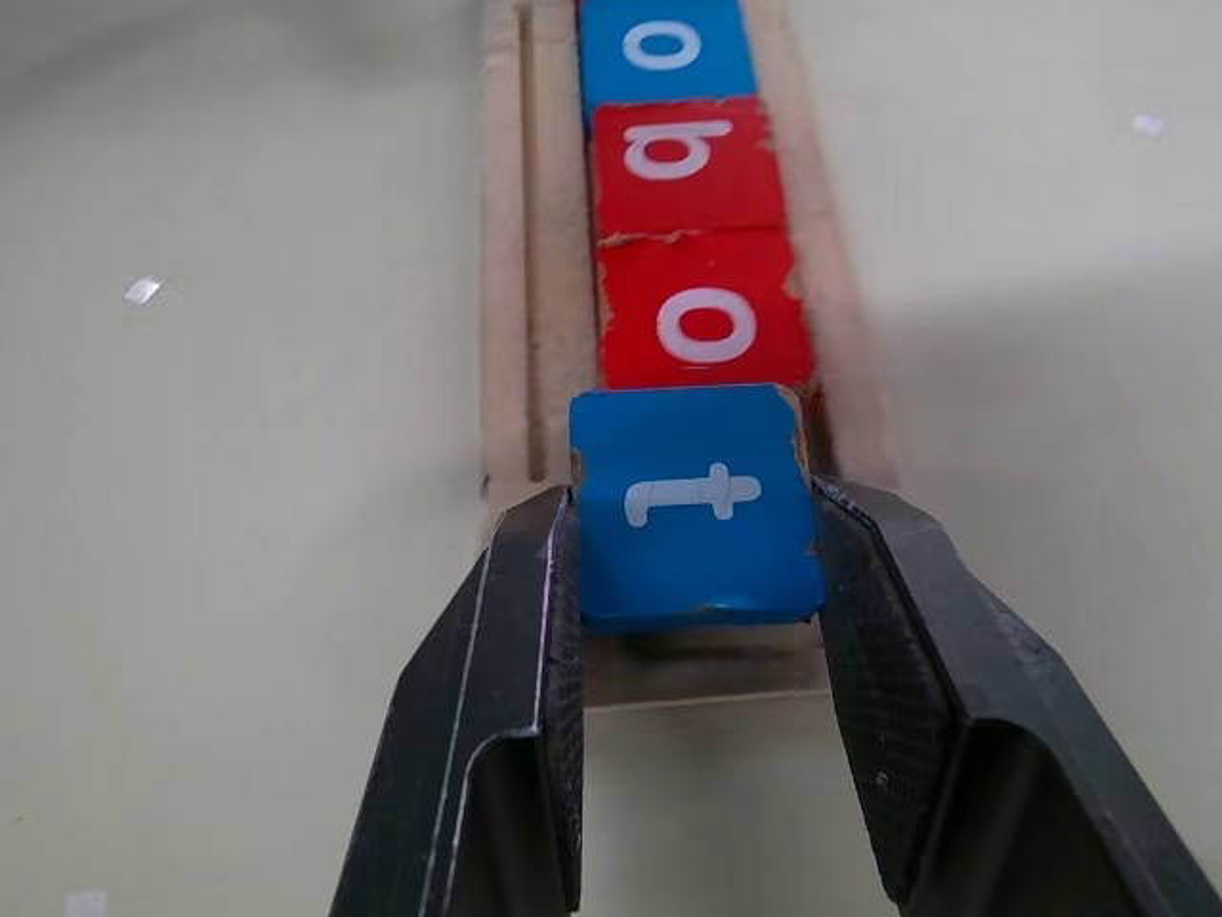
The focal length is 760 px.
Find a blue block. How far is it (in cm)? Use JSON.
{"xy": [690, 476], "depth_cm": 9.5}
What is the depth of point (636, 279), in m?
0.114
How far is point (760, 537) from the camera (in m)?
0.092
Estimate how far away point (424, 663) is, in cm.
6.4
